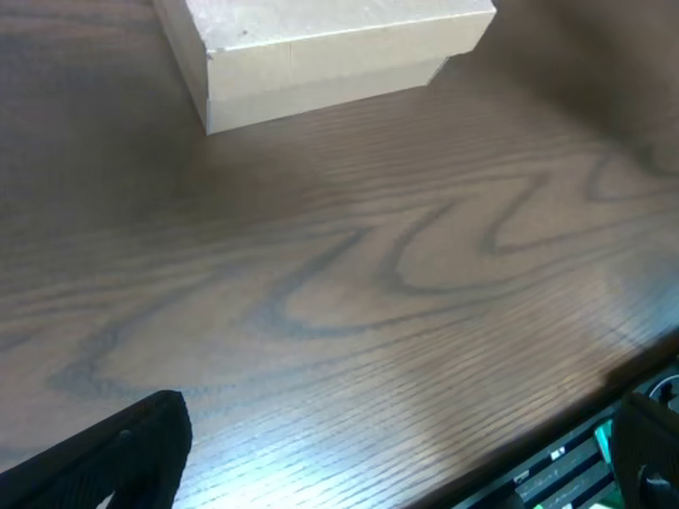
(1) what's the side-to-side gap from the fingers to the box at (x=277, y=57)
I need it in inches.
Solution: Left 2.6 in.
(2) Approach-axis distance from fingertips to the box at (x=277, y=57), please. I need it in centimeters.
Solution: 20.6 cm.
